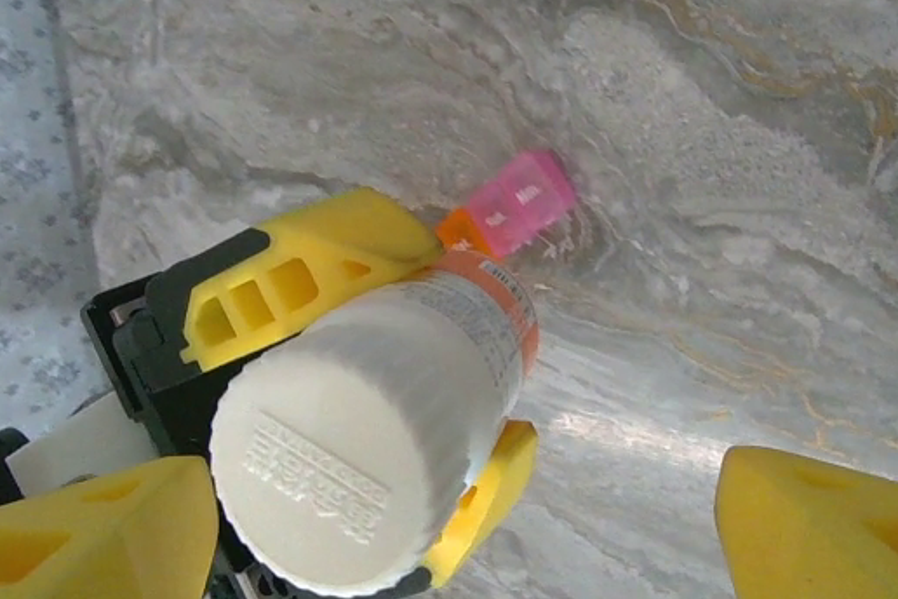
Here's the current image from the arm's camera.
> whats the distance gripper tips -> the containers at 509,202
Approximately 29.4 cm.
